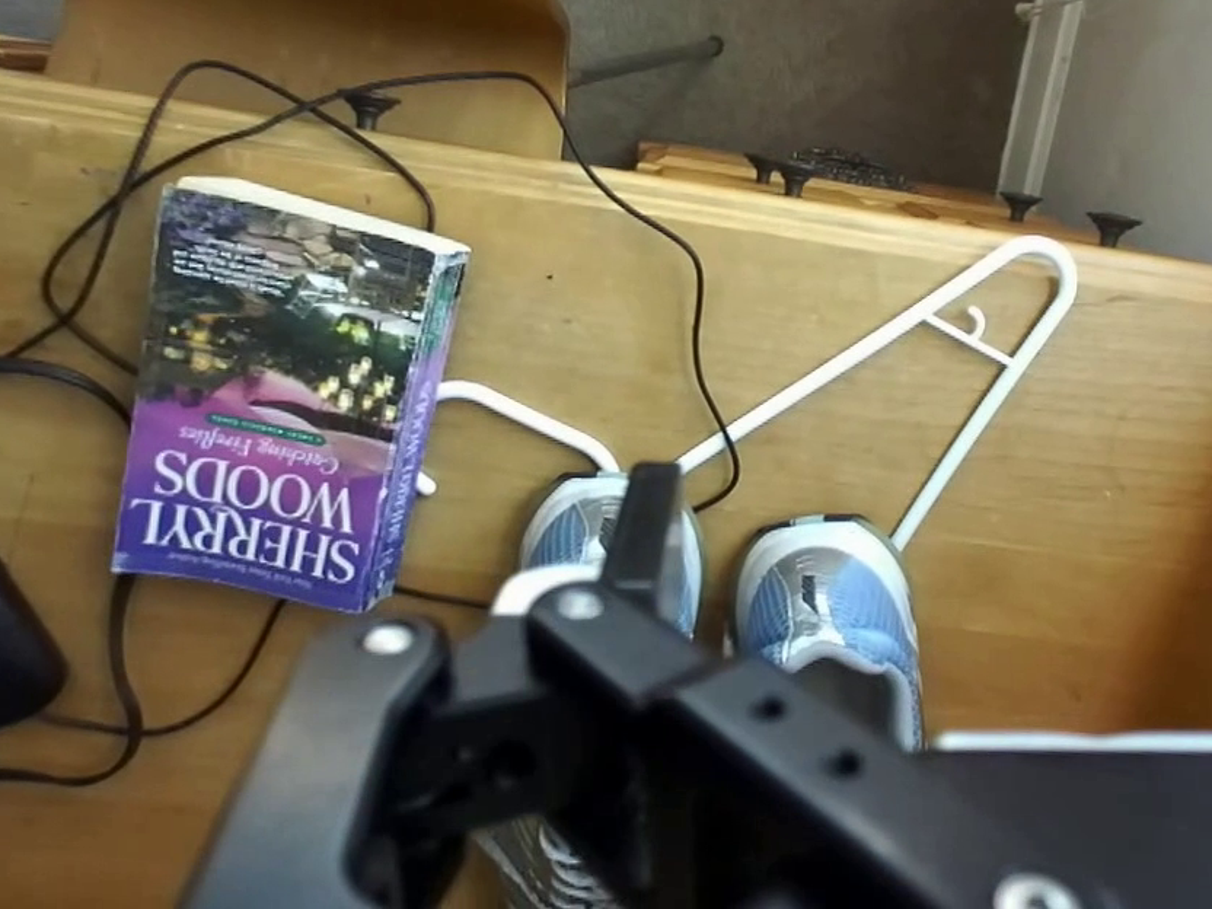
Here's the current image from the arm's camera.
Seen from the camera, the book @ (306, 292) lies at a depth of 43 cm.
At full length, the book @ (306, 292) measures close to 17 cm.
